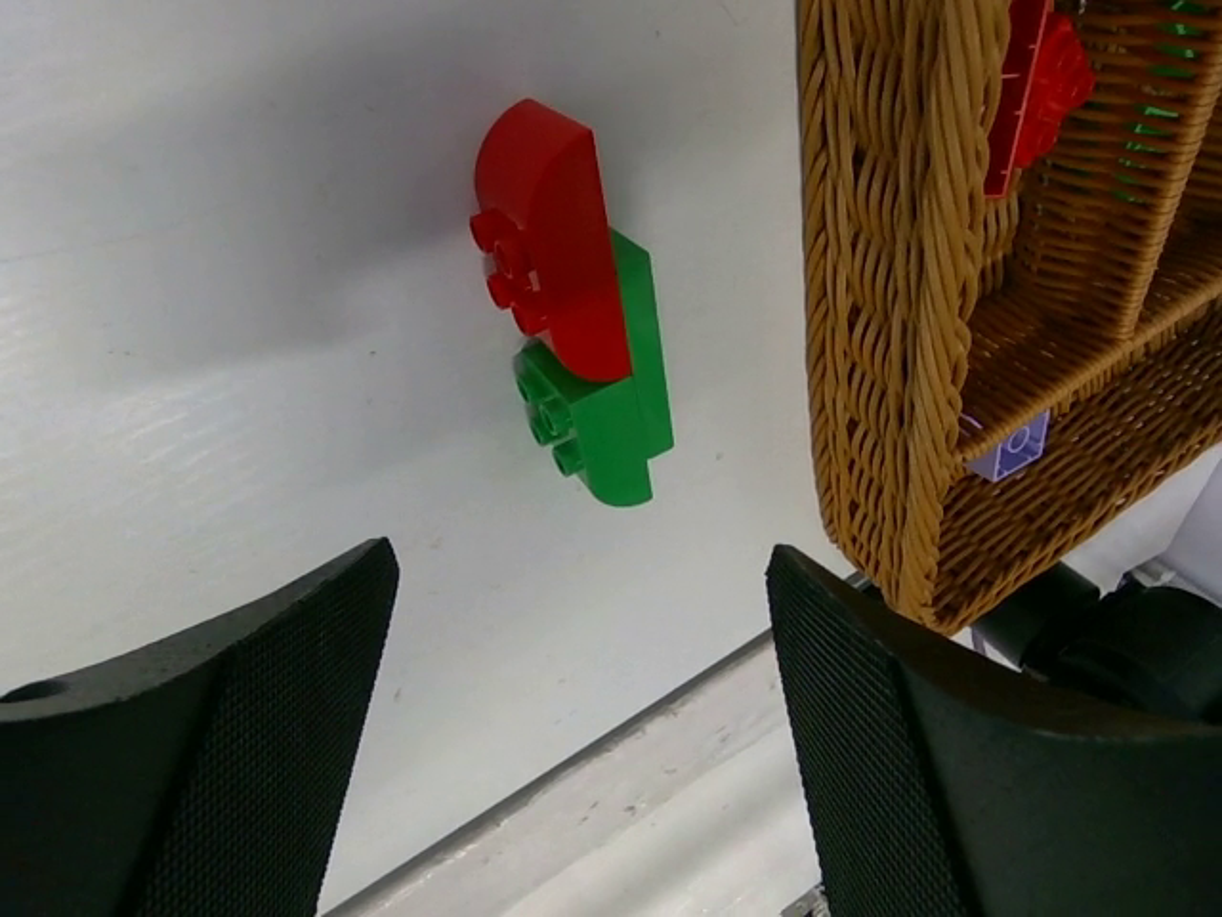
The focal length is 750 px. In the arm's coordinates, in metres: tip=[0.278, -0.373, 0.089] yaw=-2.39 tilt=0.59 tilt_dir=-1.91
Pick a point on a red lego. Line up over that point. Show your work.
Red lego: pixel (541, 220)
Going straight down, the gripper lands at: (443, 383)
Gap right in the picture ≈ 0.015 m
Gap up in the picture ≈ 0.051 m
Picture right, in the arm's axes = (cos(yaw), sin(yaw)) = (cos(-2.39), sin(-2.39)) = (-0.731, -0.683)
Picture up, in the arm's axes = (-sin(yaw), cos(yaw)) = (0.683, -0.731)
Move = gap right × picture right + gap up × picture up = 0.015 × (-0.731, -0.683) + 0.051 × (0.683, -0.731) = (0.024, -0.048) m
New position = tip + move = (0.278, -0.373) + (0.024, -0.048) = (0.302, -0.421) m
Length of the move = √(0.024² + (-0.048)²) = 0.054 m
Lined up before moving (within 0.02 m)? 0.054 ≥ 0.02, so no
